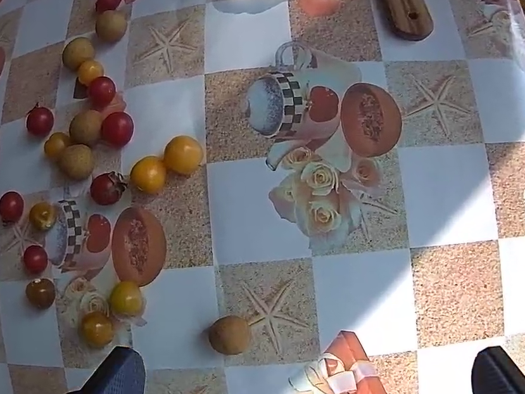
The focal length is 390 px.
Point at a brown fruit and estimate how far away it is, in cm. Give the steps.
Position in the image: (229, 334)
Edges: (228, 315), (228, 355)
Apparent span = 355 - 315 = 40 px
True span ~ 2.4 cm
Distance = focal length * true span / apparent span = 390 * 2.4 / 40 = 23.4 cm
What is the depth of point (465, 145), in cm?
24.1
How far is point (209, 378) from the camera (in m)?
0.23
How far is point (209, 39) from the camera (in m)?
0.25
